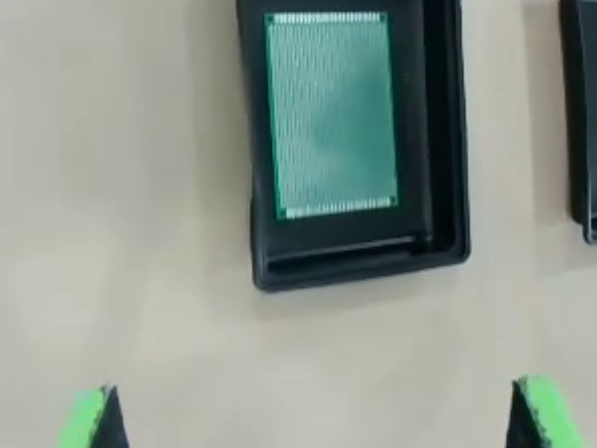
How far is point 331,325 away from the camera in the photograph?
44.8 centimetres

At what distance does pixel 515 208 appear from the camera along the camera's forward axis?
486 mm

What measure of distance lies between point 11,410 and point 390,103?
0.291 meters

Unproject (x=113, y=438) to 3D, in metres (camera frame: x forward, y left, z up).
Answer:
(0.140, 0.037, -0.044)

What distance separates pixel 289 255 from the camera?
0.432 meters

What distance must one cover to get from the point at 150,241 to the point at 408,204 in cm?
16.3

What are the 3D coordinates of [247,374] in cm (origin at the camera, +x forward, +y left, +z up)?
(43.2, 3.1, -9.1)

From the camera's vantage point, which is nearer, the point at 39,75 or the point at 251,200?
the point at 39,75

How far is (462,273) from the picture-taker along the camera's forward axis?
0.478 m

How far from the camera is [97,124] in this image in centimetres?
38.4

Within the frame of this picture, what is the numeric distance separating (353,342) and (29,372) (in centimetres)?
19.9

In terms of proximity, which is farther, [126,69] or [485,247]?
[485,247]

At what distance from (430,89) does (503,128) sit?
2.63 inches

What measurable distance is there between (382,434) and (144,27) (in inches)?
11.77

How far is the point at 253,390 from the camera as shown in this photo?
435 millimetres

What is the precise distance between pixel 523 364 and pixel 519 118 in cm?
17.8

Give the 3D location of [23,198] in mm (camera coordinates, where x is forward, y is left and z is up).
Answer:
(375, 149, 12)

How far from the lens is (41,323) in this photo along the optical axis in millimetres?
386

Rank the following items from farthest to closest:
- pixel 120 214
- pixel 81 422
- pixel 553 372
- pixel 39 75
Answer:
1. pixel 553 372
2. pixel 120 214
3. pixel 39 75
4. pixel 81 422

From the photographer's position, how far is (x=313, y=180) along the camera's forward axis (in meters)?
0.432

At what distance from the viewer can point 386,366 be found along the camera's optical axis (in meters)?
0.466

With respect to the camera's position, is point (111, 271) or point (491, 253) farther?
point (491, 253)

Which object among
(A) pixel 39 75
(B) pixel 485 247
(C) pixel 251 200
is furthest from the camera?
(B) pixel 485 247
